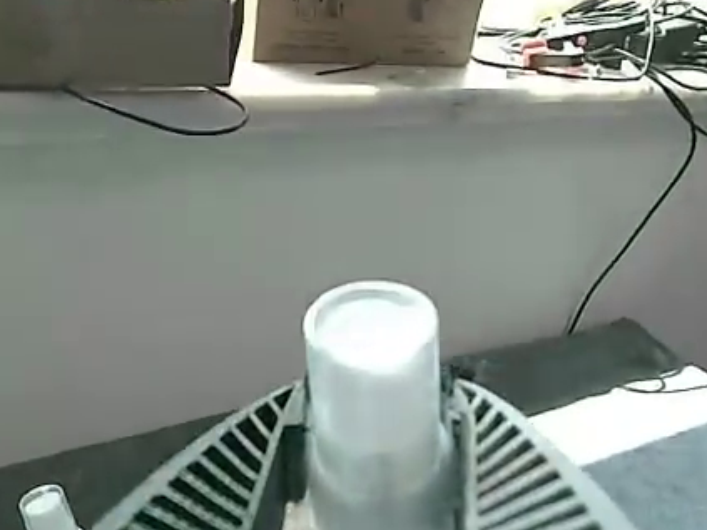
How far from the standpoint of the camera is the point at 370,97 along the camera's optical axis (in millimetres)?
492

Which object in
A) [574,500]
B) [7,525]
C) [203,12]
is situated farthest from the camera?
[7,525]

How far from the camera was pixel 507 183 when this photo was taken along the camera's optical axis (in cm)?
64.6

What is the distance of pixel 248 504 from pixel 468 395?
4.3 cm

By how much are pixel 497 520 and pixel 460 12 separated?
1.743 ft

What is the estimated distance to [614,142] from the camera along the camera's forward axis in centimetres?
69.3

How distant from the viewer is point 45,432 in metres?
0.521

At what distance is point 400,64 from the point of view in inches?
22.49

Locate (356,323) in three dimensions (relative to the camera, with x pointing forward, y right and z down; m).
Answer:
(0.118, 0.001, 0.009)

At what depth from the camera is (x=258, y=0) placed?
498 mm

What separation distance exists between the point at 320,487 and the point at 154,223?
1.308 feet

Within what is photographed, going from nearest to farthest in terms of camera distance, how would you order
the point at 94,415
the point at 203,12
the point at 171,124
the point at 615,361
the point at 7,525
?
the point at 203,12, the point at 171,124, the point at 7,525, the point at 94,415, the point at 615,361

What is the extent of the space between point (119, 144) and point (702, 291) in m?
0.704

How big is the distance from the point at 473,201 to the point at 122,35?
0.340 meters

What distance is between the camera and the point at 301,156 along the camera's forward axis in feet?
1.738

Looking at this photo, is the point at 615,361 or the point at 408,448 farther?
the point at 615,361

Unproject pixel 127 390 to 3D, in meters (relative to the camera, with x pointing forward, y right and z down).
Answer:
(0.541, -0.163, 0.091)

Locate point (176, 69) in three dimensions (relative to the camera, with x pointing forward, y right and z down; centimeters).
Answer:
(40.0, -9.3, -10.3)

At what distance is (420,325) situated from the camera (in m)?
0.116

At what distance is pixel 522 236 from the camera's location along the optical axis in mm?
686

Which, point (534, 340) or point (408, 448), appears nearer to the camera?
point (408, 448)

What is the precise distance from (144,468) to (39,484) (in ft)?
0.226

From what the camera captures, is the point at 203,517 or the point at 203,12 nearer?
the point at 203,517
